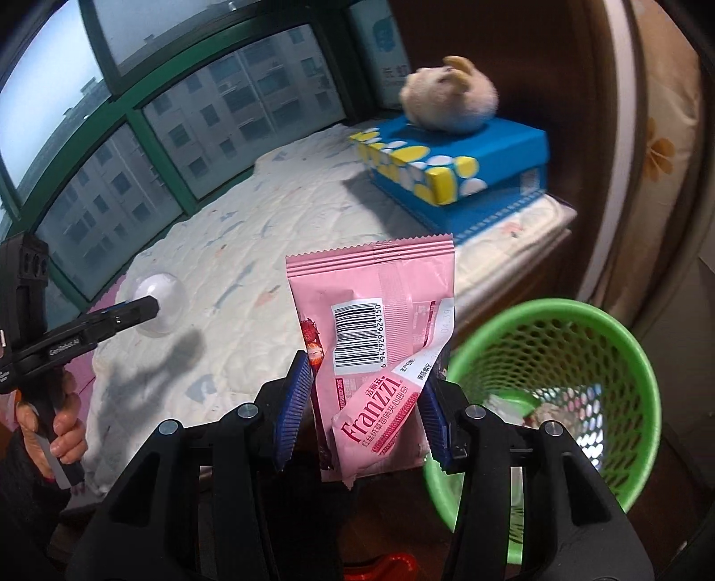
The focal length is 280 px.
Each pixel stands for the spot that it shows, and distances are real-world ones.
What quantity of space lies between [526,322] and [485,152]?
179 mm

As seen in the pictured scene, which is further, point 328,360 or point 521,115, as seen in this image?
point 521,115

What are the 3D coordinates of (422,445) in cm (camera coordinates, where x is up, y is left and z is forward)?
(-7.7, -3.1, 11.7)

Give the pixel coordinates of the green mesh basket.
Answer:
[595,326]

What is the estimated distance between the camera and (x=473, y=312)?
238 mm

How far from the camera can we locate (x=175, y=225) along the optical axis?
26.82 inches

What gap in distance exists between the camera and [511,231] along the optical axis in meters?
0.246

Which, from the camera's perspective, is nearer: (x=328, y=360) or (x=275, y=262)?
(x=328, y=360)

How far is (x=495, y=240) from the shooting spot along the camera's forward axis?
24.7cm

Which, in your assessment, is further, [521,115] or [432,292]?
[521,115]

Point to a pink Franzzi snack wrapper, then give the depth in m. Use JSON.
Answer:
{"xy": [380, 340], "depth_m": 0.108}

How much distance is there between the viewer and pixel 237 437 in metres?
0.062

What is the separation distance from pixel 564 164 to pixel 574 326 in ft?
0.610

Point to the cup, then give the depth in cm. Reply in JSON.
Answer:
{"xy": [163, 293], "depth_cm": 18.3}

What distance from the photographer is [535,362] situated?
1.031 ft

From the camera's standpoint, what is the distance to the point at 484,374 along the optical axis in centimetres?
31.0

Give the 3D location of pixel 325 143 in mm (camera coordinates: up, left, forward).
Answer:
(381, 90, 648)

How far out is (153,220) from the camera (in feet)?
2.218

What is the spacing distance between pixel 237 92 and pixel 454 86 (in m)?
0.708

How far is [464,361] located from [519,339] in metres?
0.100
